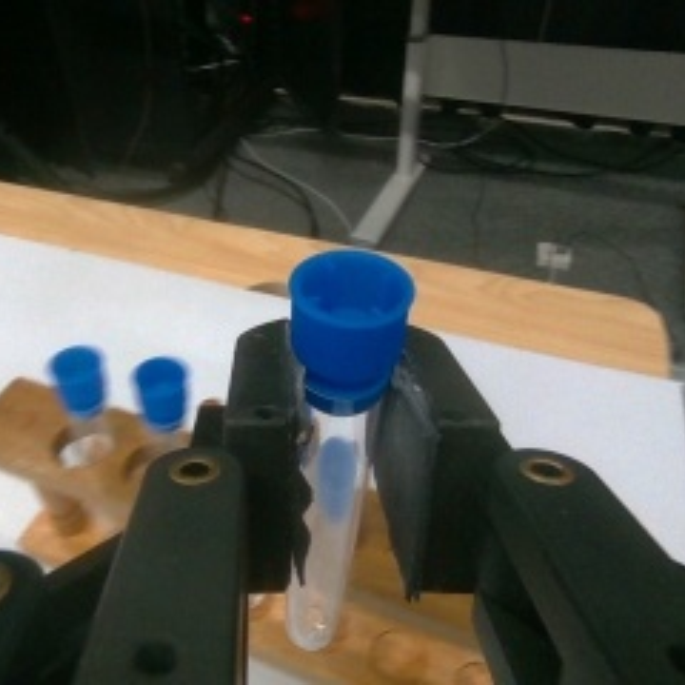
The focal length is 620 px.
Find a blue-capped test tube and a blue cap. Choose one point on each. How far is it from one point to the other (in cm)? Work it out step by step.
Blue-capped test tube: at (78, 369), depth ~ 18.7 cm
Blue cap: at (352, 286), depth ~ 8.2 cm
Offset across the image ~ 7.1 cm
Depth offset = 18.7 - 8.2 = 10.5 cm
Distance = sqrt(offset across the image**2 + depth offset**2) = sqrt(7.1**2 + 10.5**2) = 12.7 cm
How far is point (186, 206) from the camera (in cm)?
175.1
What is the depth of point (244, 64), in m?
1.90
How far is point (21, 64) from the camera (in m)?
1.52
